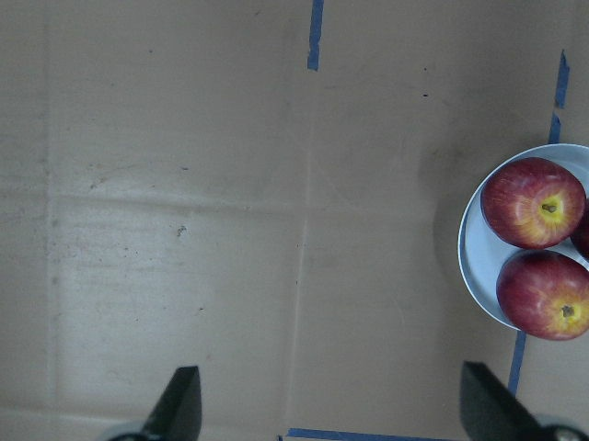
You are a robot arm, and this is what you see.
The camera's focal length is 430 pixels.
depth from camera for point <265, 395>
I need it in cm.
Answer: 44.7 cm
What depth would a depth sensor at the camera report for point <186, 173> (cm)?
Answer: 41.3 cm
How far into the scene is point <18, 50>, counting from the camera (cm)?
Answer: 39.8 cm
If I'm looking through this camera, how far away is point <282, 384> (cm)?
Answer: 44.5 cm
